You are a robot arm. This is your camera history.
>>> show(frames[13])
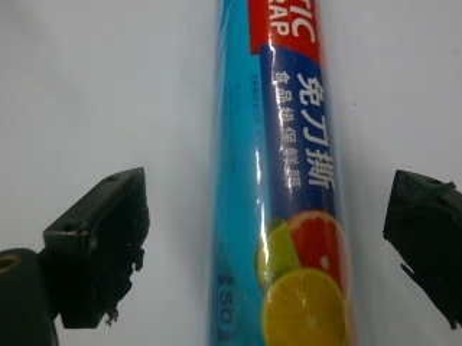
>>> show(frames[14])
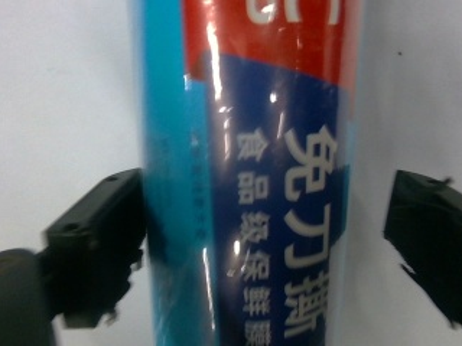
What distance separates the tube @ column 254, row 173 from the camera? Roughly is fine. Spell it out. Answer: Sixty-five millimetres.
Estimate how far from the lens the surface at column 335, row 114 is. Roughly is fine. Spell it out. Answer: Sixty-seven millimetres.
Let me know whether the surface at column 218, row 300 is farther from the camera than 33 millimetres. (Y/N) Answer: Y.
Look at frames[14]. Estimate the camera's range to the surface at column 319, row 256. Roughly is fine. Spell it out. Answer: Seventy-four millimetres.
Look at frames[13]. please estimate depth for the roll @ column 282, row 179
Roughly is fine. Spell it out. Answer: One hundred seventeen millimetres.
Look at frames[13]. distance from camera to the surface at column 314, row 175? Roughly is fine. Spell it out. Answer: One hundred eighteen millimetres.
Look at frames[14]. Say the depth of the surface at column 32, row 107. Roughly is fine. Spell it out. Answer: One hundred twenty-three millimetres.
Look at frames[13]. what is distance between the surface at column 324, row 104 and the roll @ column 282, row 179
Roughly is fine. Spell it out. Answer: Forty-two millimetres.
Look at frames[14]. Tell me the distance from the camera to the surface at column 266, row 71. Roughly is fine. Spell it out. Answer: Sixty-one millimetres.
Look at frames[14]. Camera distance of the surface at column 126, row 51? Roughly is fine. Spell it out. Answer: One hundred seventeen millimetres.
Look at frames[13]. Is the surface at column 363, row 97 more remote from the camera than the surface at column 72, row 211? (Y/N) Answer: Y.
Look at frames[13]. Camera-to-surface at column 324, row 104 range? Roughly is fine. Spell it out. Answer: One hundred thirty-five millimetres.
